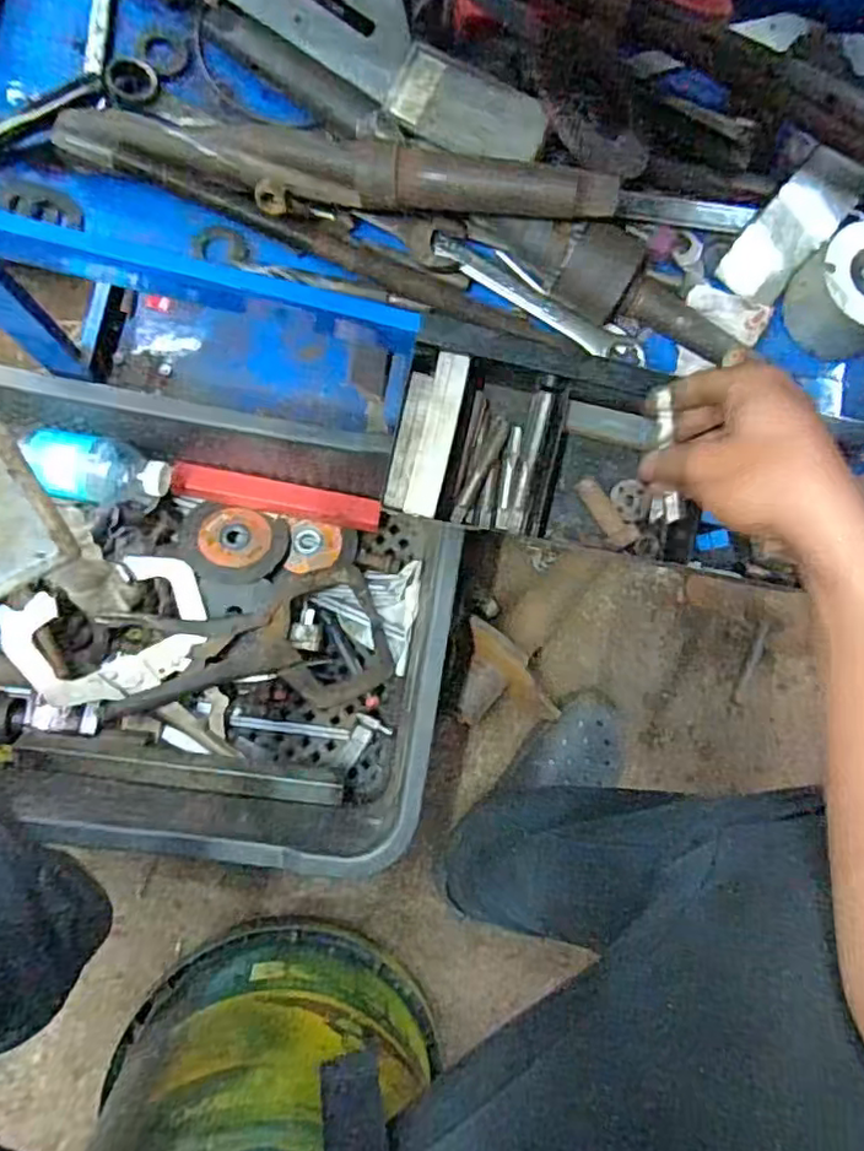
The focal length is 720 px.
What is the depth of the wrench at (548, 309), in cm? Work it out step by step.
Edge pixels: (437, 233), (631, 361)
Physical span across the view ≈ 15.4 cm
Span in pixels = sqrt((631 - 437)^2 + (361 - 233)^2) = 232 px
Distance from the camera = focal length * physical span / span in pixels = 720 * 15.4 / 232 = 47.8 cm
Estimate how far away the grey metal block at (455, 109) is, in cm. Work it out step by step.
Edge pixels: (395, 78), (541, 151)
Physical span across the view ≈ 9.8 cm
Span in pixels = sqrt((541 - 395)^2 + (151 - 78)^2) = 163 px
Distance from the camera = focal length * physical span / span in pixels = 720 * 9.8 / 163 = 43.3 cm
